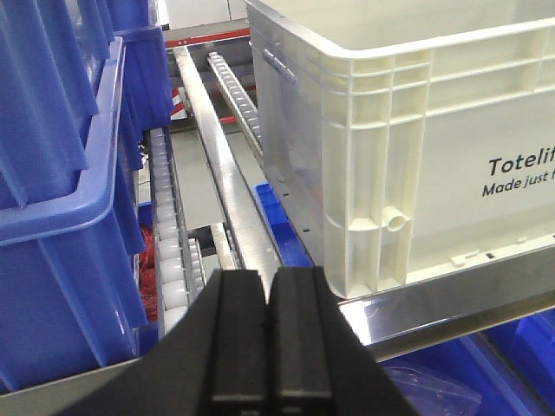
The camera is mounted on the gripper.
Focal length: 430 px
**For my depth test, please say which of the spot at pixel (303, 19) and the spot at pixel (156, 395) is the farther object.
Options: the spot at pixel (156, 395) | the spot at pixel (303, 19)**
the spot at pixel (303, 19)

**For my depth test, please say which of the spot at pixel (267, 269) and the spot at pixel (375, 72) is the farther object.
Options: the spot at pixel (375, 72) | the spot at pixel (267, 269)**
the spot at pixel (267, 269)

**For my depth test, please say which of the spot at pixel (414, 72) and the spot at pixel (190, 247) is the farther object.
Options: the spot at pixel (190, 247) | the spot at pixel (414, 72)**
the spot at pixel (190, 247)

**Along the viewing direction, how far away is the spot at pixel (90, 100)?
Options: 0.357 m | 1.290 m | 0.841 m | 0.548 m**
0.357 m

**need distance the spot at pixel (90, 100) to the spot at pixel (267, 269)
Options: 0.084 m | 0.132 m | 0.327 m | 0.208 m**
0.208 m

